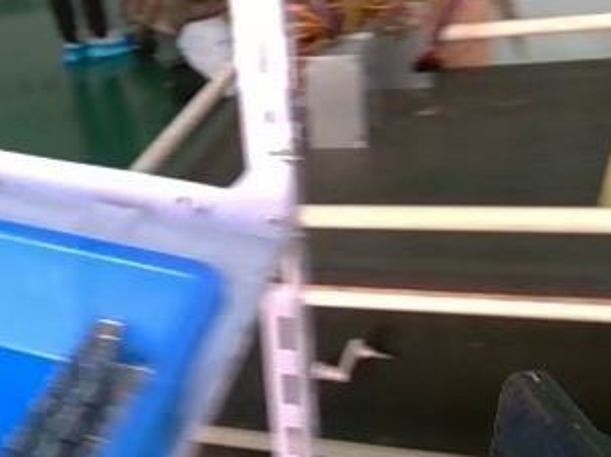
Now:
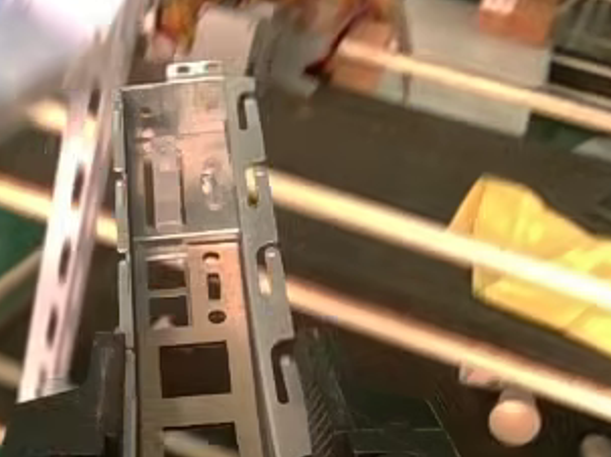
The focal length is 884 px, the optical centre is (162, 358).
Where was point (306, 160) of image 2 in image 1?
[445, 168]
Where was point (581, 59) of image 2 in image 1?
out of view
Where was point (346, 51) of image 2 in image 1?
[448, 35]
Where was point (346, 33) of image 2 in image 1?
[444, 22]
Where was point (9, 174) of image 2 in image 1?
hidden
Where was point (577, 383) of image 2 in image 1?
out of view
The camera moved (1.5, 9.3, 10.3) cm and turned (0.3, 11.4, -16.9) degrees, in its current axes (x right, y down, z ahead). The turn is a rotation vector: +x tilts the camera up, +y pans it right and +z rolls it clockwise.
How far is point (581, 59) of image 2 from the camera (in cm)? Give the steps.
In image 1: out of view, so can't triangulate
Depth by eye ≈ 328.4 cm
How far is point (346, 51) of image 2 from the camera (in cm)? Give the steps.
In image 1: (448, 35)
Lens distortion: small
With the camera's turn undone = (448, 35) rotated by (-0.3, -11.4, 16.9) degrees = (340, 124)
Parallax in y = 124 - 51 = 73 px
Pixels from centre = 124 - 358 = -234 px
Depth = (focal length × move down - pixels from centre × move ahead) / parallax = (884 × 9.3 - (-234) × 10.3) / 73 = (8221.2 - (-2410.2)) / 73 = 10631.4 / 73 = 145.6 cm
